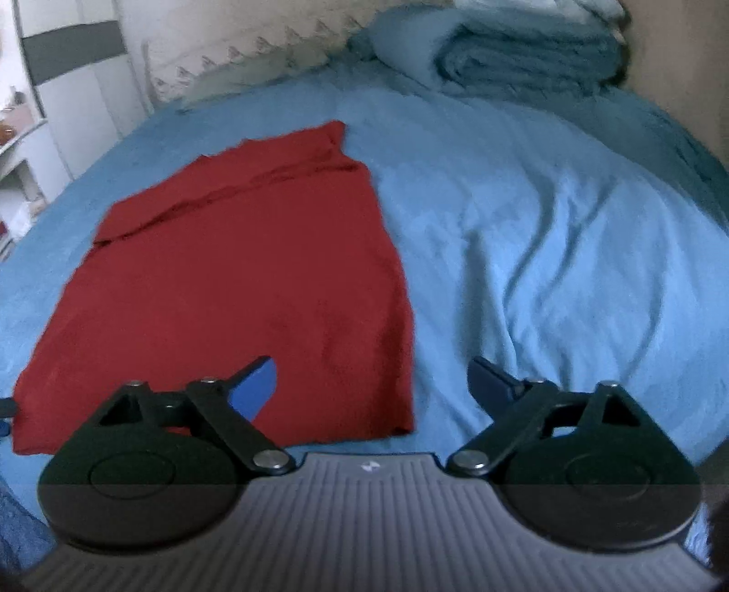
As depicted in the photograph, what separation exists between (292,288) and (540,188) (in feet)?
1.017

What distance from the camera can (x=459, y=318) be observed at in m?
0.250

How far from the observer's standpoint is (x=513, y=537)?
0.125ft

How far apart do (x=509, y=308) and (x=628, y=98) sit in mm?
806

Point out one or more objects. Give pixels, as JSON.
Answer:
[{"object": "wardrobe", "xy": [77, 68]}]

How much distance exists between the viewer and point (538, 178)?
379mm

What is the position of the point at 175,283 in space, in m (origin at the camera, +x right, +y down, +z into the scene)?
(-0.221, -0.010, 0.344)

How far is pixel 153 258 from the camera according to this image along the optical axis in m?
0.393

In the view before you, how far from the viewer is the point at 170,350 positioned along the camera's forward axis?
27.3 centimetres

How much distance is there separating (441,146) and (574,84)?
0.496 metres

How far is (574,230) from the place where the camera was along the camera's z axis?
29.9 cm

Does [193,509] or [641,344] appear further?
[641,344]

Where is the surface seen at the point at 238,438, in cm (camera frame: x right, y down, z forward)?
(-2.9, 3.2, 6.6)

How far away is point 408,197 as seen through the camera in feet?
1.260

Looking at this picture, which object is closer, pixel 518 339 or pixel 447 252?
pixel 518 339

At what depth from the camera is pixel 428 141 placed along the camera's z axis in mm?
511

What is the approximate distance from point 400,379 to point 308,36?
6.027ft

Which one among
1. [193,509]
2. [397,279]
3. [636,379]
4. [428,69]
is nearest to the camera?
[193,509]
